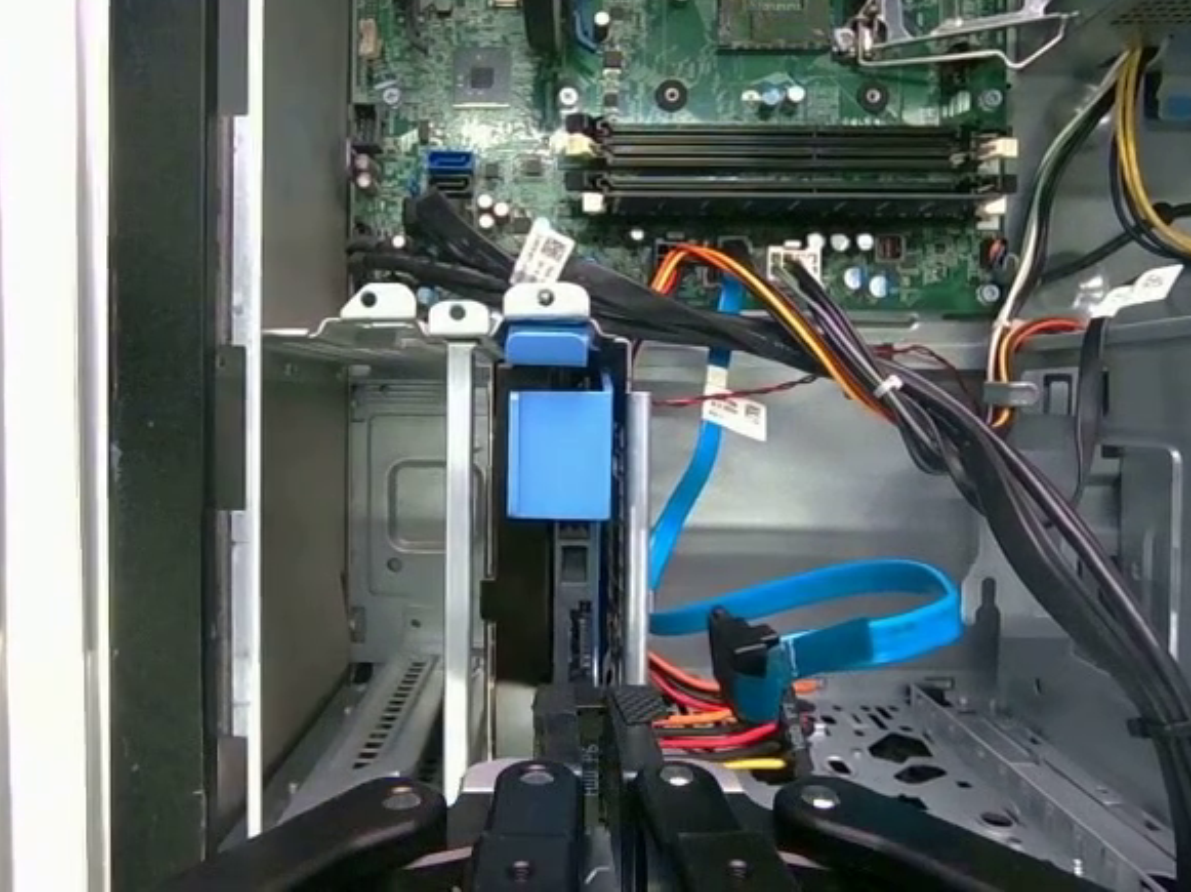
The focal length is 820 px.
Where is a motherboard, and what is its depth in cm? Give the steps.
Pixel: (634, 76)
Endpoints: (354, 101), (1008, 113)
Size in the image = √((1008 - 354)² + (113 - 101)²) = 654 px
Real size ≈ 24.3 cm
Depth = focal length × real size / size in the image = 820 × 24.3 / 654 = 30.5 cm
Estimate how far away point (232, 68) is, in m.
0.154
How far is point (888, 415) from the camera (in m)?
0.249
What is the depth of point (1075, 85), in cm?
30.7
